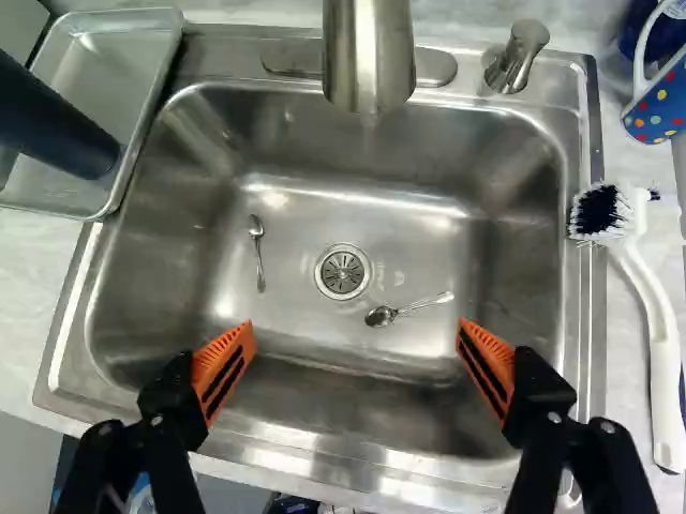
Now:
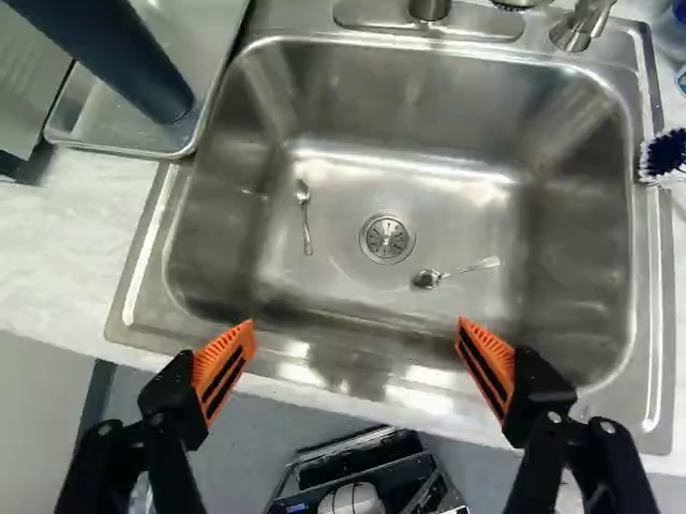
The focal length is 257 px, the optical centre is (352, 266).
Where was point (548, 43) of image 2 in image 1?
[483, 85]
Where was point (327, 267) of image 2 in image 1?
[281, 304]
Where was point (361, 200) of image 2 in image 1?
[316, 233]
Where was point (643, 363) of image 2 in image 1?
hidden
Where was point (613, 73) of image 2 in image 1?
[551, 116]
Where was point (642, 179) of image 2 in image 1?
[571, 235]
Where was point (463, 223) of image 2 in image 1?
[418, 257]
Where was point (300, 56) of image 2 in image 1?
[233, 99]
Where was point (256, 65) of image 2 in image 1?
[189, 111]
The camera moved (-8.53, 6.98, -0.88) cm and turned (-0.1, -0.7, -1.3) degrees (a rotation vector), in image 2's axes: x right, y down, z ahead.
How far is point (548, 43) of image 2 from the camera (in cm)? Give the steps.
Match in image 1: (483, 85)
Lens distortion: too large to triangulate
Estimated depth ≈ 33.2 cm
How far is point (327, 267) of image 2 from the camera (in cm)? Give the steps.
Match in image 1: (281, 304)
Lens distortion: small
Without the rotation = (281, 304) rotated by (0.1, 0.7, 1.3) degrees = (284, 302)
Parallax in x = 284 − 327 = -43 px
Pixels from centre = 284 − 352 = -68 px
Depth = (focal length × move right − pixels from centre × move ahead) / parallax = (257 × (-8.53) − (-68) × (-0.88)) / (-43) = (-2192.21 − 59.84) / (-43) = -2252.05 / (-43) = 52.4 cm
